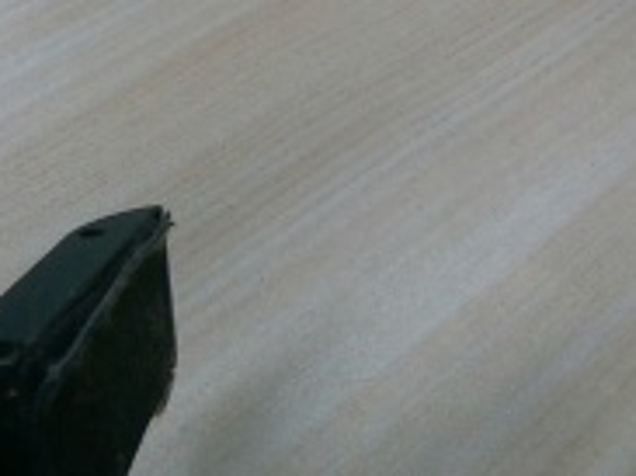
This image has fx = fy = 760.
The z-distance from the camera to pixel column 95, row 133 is 150 millimetres.
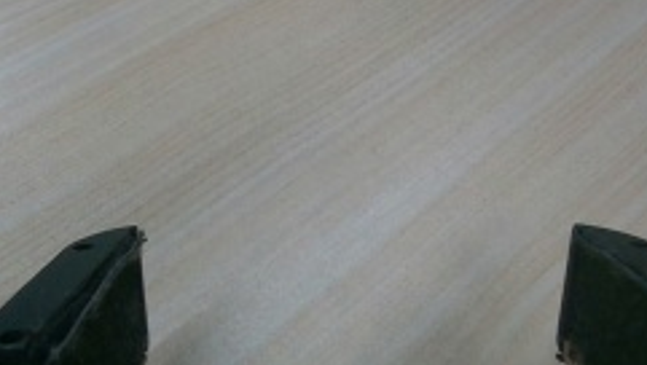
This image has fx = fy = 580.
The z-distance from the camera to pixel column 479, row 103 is 155 millimetres.
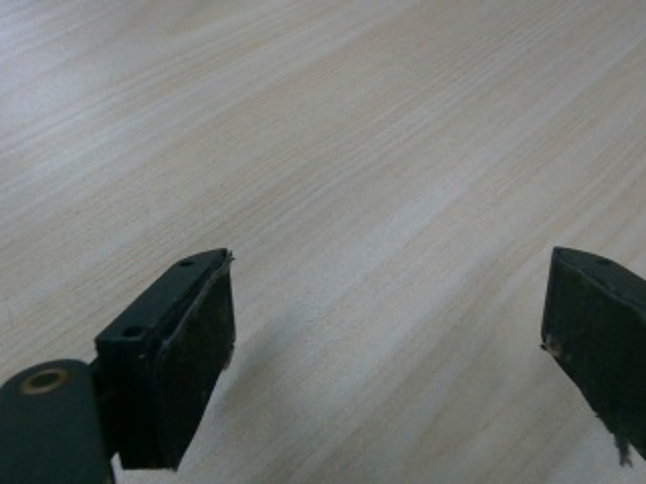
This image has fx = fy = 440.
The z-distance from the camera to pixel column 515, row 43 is 176 millimetres.
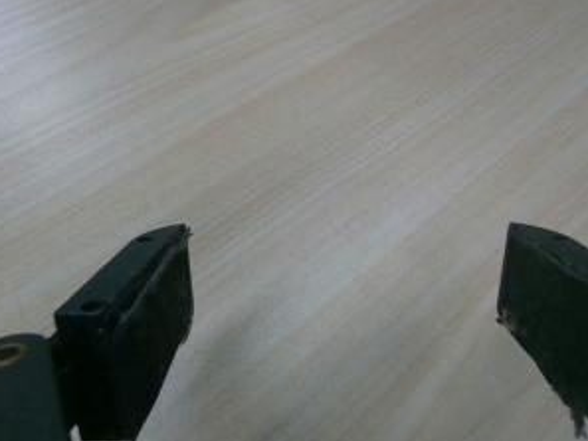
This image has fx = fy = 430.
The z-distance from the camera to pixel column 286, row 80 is 174 millimetres.
